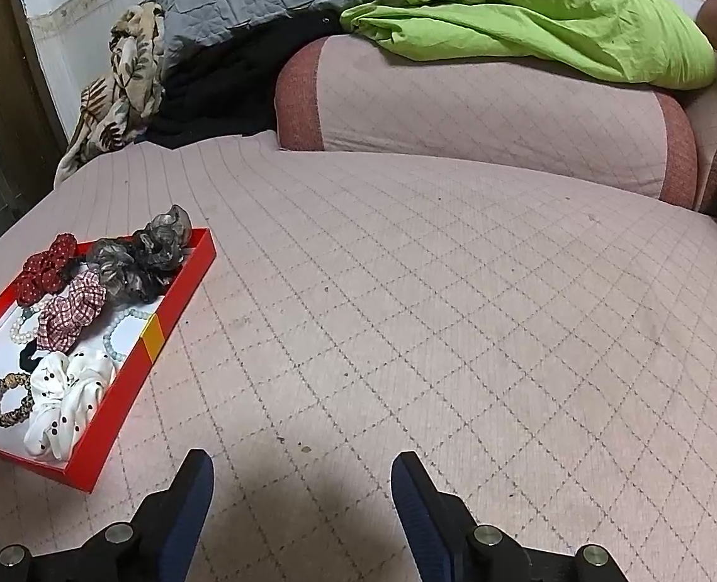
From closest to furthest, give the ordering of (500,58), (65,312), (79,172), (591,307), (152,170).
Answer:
(65,312), (591,307), (500,58), (152,170), (79,172)

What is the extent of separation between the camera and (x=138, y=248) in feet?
1.05

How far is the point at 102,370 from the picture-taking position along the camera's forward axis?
0.699 feet

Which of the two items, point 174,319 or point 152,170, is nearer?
point 174,319

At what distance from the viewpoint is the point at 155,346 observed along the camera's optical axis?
258mm

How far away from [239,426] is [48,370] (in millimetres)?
148

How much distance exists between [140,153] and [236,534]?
2.605 feet

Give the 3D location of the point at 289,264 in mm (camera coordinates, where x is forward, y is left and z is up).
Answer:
(355, 63, 25)

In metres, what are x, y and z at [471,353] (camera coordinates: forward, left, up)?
(0.266, -0.081, -0.042)

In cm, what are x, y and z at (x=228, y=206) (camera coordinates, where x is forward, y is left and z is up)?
(46.7, 16.1, 11.2)

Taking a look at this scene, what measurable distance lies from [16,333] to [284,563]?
1.176 ft

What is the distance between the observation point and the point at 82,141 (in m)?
0.73

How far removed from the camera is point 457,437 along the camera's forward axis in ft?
0.70

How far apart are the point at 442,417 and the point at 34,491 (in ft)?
0.92

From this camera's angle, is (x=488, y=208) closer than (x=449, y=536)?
No

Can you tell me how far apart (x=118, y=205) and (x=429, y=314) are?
51.3 centimetres

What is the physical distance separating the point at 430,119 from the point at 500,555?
633 mm

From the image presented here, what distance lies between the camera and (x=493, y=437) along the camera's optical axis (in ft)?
0.69

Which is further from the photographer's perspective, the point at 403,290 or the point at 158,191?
the point at 158,191

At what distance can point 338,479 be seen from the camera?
0.627ft

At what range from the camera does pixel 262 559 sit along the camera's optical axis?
15.3cm

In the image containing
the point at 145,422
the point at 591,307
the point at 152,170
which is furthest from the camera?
the point at 152,170

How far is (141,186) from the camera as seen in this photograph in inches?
22.26
